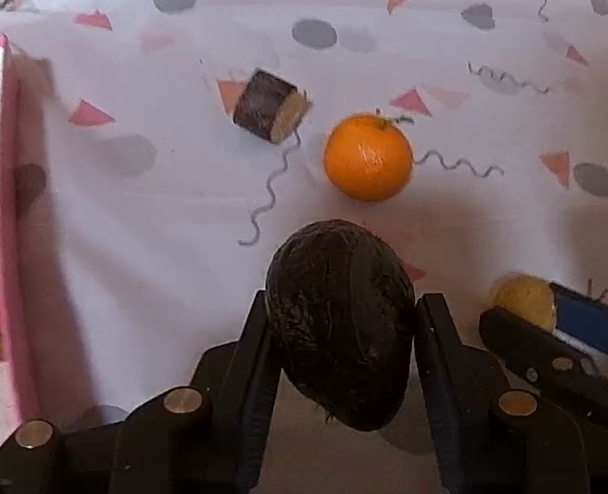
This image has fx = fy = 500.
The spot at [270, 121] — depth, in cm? 22.8cm.
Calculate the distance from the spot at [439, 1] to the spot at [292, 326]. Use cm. 32.7cm.
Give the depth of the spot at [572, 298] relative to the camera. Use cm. 18.1cm.
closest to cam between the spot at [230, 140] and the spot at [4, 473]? The spot at [4, 473].
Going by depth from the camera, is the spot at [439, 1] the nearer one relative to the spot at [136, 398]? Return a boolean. False
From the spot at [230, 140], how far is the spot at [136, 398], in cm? 13.8cm.
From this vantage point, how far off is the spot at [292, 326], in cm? 10.0cm.
